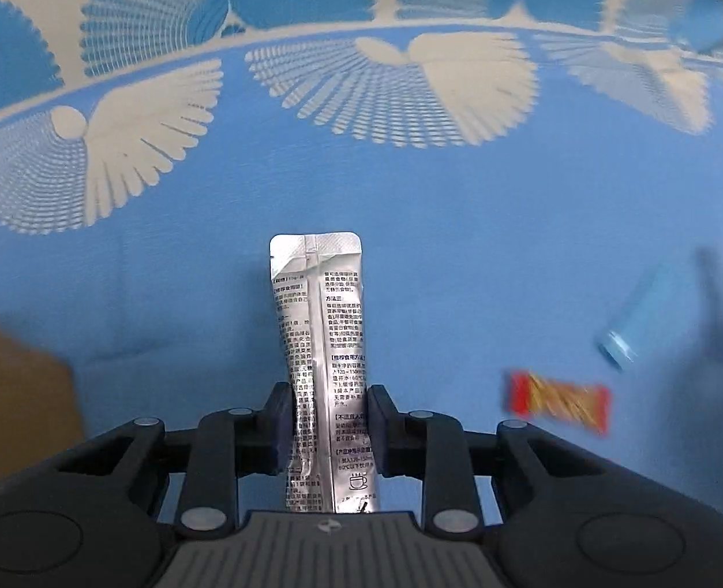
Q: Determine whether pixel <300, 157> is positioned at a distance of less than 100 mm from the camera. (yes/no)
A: no
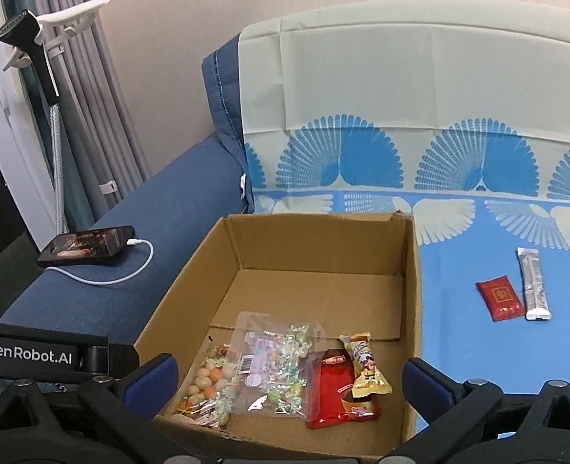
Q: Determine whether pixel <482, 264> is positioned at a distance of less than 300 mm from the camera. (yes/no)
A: no
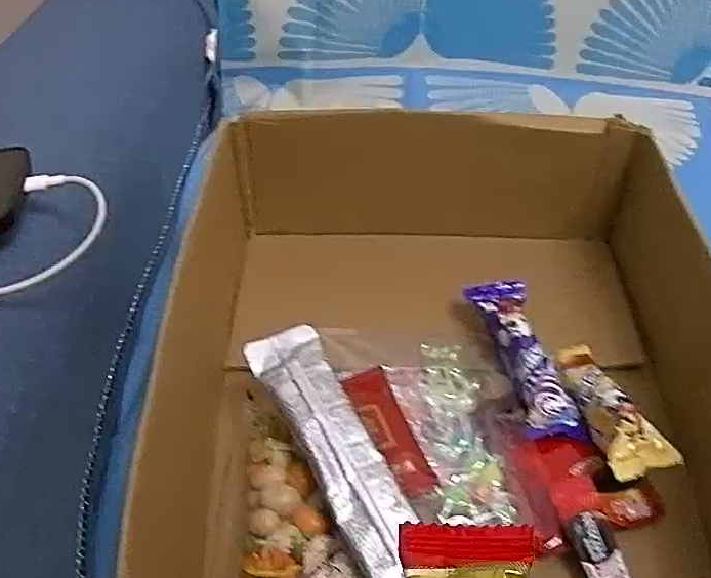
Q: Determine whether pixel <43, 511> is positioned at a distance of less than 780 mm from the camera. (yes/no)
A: yes
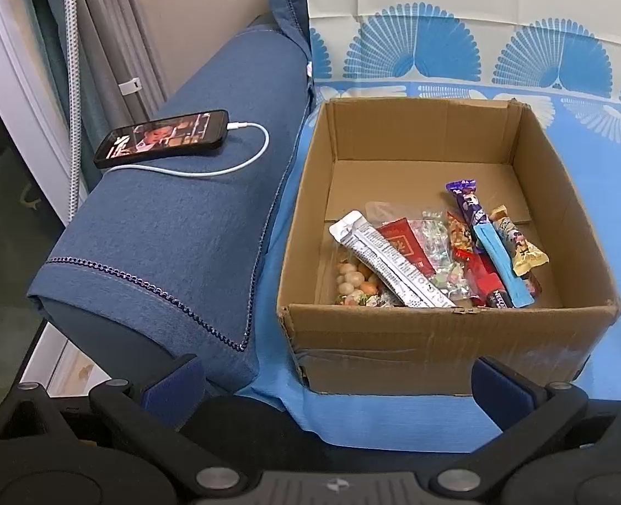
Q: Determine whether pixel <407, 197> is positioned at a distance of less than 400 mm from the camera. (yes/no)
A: no
